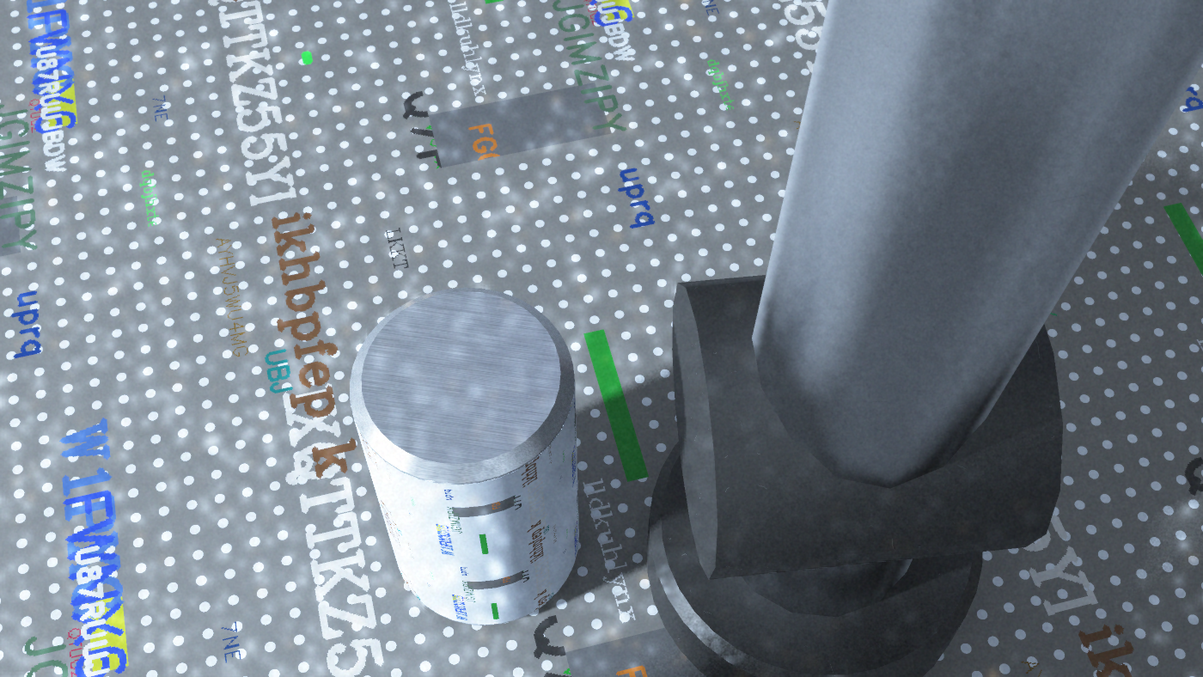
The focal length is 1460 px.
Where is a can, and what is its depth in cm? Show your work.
Location: (472, 450)
Endpoints: (366, 459), (575, 453)
Apparent size = √((575 - 366)² + (459 - 453)²) = 209 px
Real size ≈ 6.3 cm
Distance from the camera = focal length × real size / apparent size = 1460 × 6.3 / 209 = 44.0 cm
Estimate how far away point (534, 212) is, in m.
0.607
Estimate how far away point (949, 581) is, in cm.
48.5
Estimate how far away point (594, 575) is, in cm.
52.3
